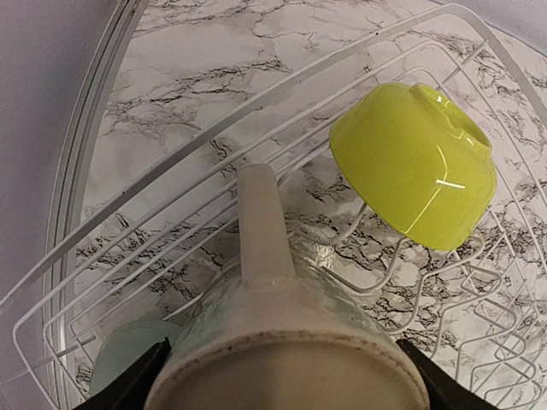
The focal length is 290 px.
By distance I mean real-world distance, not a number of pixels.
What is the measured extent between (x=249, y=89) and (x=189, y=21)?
4.48 inches

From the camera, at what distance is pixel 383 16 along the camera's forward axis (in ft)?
0.86

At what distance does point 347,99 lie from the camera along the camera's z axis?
0.796 feet

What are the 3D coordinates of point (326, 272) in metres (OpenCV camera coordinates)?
(0.037, 0.048, 0.222)

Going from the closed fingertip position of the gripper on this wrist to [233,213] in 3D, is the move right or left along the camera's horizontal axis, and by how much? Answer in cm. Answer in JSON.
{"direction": "left", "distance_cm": 3.7}

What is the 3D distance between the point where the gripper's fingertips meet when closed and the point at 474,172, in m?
0.12

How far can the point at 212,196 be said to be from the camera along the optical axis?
0.23 m

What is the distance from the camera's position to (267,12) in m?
0.25

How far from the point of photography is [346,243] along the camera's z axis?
8.95 inches

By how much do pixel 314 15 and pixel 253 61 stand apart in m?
0.09

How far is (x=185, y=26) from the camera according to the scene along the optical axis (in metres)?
0.25

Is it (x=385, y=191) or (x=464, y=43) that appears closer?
(x=385, y=191)

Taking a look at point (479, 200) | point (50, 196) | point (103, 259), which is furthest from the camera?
point (50, 196)

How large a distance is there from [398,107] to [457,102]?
7.51 inches

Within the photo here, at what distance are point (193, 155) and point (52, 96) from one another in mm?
184

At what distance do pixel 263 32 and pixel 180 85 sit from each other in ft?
0.32

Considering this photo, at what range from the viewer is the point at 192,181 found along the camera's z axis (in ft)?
0.75

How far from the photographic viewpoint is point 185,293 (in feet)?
0.71

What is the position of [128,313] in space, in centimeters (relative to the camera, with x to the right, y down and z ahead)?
(-12.8, 8.8, 21.2)

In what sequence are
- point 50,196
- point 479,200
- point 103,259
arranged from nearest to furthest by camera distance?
point 479,200, point 103,259, point 50,196

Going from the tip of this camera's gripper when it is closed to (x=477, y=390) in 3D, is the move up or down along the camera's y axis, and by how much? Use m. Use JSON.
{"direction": "down", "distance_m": 0.137}

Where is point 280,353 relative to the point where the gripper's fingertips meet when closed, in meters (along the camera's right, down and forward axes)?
(-0.001, -0.022, -0.035)

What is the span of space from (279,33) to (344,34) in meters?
0.07

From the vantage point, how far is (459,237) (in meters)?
0.14

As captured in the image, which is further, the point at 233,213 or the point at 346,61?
the point at 346,61

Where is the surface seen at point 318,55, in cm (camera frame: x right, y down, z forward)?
(3.8, -15.0, 24.9)

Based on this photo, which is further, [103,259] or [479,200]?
[103,259]
